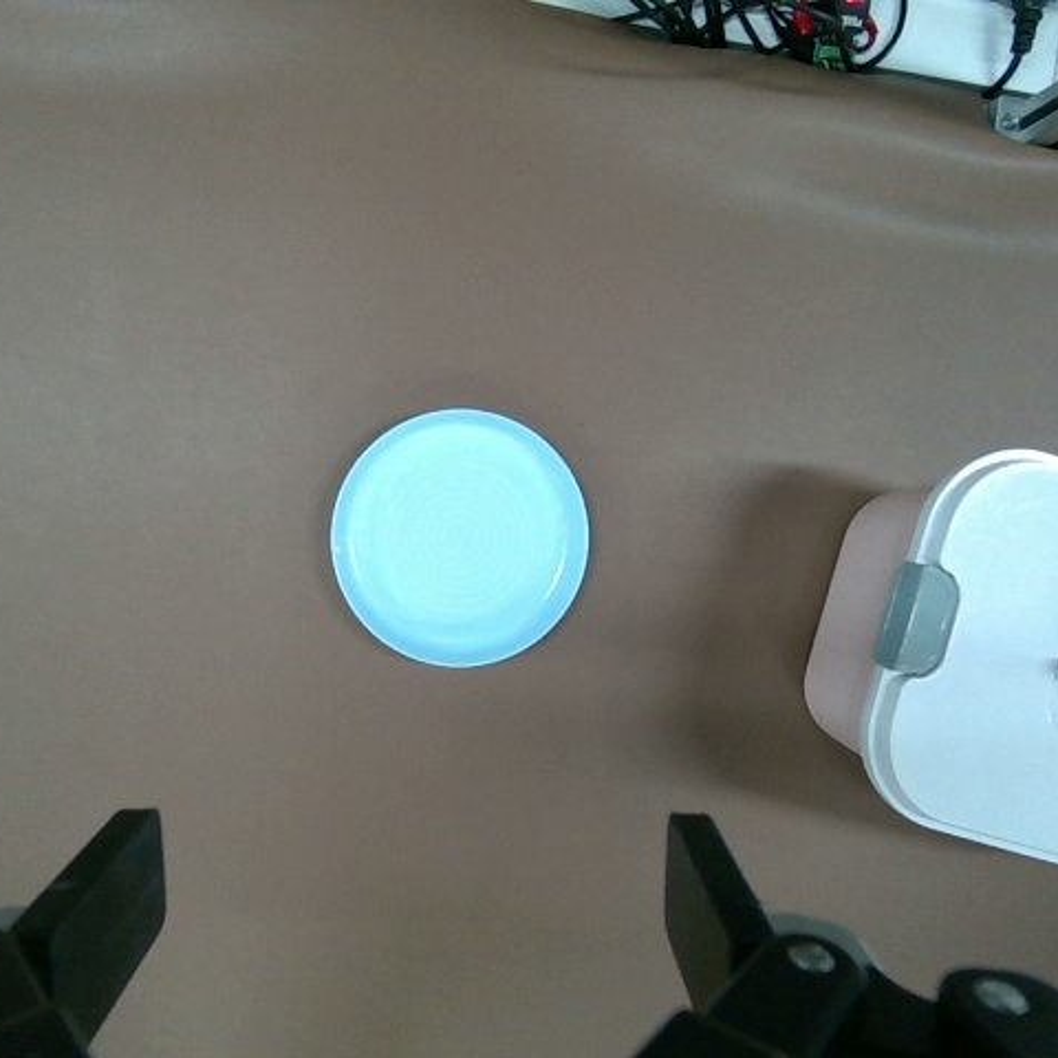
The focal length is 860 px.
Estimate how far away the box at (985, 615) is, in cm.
51.9
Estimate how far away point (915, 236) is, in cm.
65.5
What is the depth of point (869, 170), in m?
0.650
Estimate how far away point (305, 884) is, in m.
0.636
